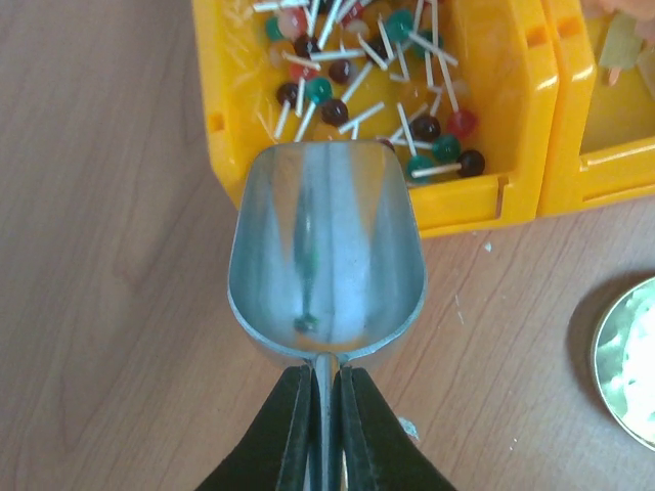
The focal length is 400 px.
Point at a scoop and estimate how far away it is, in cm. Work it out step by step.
Position in the image: (329, 281)
Edge pixels: (235, 315), (417, 315)
Span in the image = 417 - 235 = 182 px
True span: about 4.8 cm
Depth = focal length * true span / span in the image = 400 * 4.8 / 182 = 10.5 cm
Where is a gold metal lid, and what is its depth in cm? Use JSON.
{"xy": [624, 340], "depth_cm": 18.8}
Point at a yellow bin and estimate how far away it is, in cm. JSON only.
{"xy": [619, 130], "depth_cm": 19.5}
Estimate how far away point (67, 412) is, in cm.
23.9
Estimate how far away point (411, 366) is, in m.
0.206
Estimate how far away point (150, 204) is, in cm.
23.7
